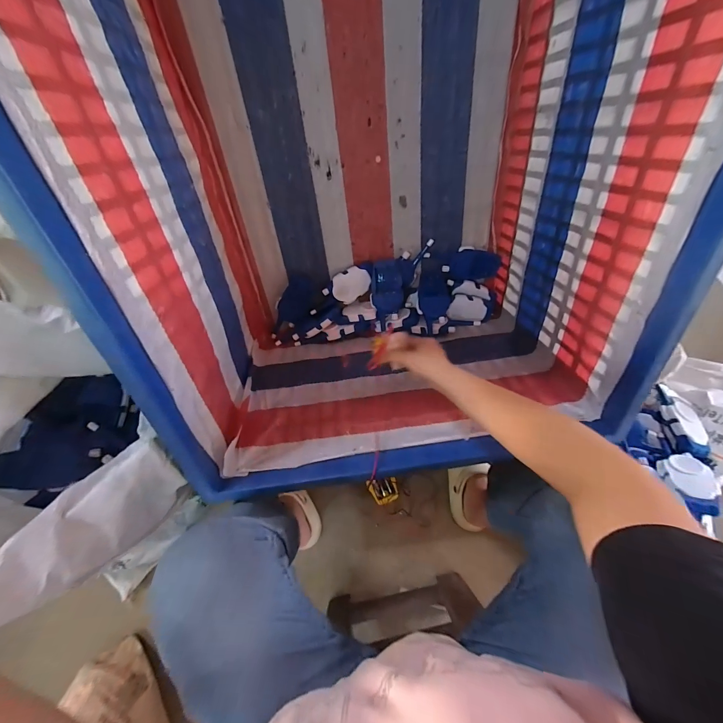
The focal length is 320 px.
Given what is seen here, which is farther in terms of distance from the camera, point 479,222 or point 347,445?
point 479,222

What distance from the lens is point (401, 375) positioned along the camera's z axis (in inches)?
24.70

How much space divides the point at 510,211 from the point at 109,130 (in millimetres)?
650

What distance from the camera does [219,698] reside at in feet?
0.88

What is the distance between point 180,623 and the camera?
10.66 inches

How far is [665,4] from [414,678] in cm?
62.6

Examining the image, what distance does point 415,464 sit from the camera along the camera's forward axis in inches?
18.34

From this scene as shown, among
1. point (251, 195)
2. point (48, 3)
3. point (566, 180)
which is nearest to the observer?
point (48, 3)

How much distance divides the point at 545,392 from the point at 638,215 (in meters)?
0.28

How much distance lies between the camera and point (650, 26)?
1.095ft

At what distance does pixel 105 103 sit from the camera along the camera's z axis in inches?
12.61

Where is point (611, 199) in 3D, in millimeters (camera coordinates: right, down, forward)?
(320, -208, 408)

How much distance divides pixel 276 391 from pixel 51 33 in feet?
1.61

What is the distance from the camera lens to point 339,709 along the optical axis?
0.21 meters

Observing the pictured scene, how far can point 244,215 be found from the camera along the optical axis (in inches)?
24.73

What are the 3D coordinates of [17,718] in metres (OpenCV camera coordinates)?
(-0.227, 0.236, 0.210)

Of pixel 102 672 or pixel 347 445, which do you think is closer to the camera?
pixel 347 445

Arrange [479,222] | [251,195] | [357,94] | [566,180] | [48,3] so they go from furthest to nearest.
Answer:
[479,222] → [251,195] → [357,94] → [566,180] → [48,3]

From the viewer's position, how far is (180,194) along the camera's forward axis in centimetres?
43.4

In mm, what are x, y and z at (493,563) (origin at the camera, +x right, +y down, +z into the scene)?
(270, 413, 649)

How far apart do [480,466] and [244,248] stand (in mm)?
652

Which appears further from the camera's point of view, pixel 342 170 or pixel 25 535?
pixel 342 170

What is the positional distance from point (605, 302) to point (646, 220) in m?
0.11
